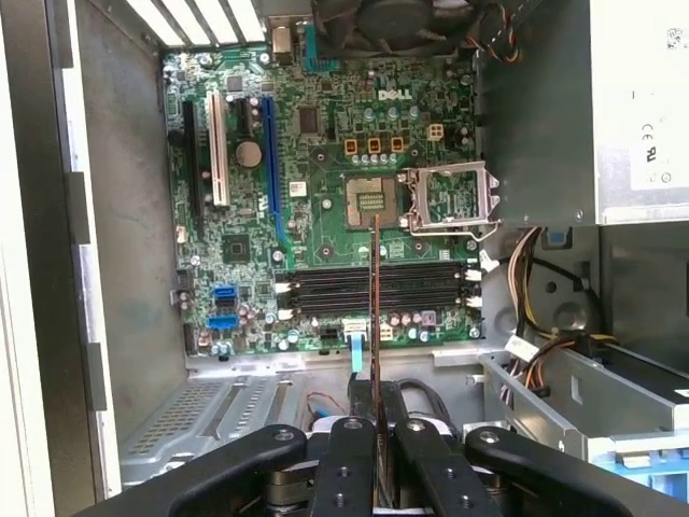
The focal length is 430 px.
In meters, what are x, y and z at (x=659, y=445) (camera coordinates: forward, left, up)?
(0.206, -0.154, -0.089)

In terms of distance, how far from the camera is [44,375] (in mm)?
185

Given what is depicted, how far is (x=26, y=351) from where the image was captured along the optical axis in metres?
0.35

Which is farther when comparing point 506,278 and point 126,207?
point 506,278

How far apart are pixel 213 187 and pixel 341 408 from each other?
20.7cm

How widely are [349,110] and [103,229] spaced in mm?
198

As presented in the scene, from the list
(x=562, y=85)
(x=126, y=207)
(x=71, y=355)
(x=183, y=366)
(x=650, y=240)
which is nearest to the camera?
(x=71, y=355)

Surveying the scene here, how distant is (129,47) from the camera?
0.29 meters

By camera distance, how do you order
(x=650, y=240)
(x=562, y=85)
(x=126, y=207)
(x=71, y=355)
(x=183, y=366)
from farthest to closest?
(x=183, y=366), (x=650, y=240), (x=126, y=207), (x=562, y=85), (x=71, y=355)

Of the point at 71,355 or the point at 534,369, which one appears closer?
the point at 71,355

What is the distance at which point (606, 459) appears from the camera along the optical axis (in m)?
0.21

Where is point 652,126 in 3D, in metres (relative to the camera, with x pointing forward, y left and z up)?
(0.201, -0.147, 0.065)

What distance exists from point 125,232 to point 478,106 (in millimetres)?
284

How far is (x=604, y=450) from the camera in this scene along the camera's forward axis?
0.687 feet

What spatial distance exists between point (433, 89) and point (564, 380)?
0.24m

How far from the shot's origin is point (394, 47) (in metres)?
0.28

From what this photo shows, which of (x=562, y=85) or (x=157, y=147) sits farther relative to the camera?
(x=157, y=147)

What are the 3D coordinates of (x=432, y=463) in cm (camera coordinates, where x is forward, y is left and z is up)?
(9.5, -2.0, -4.5)

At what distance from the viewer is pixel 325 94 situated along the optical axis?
1.101 ft

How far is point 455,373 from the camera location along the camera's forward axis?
0.37 meters

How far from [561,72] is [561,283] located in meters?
0.19

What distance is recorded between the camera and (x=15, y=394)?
0.36 m

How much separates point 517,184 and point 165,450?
273 mm
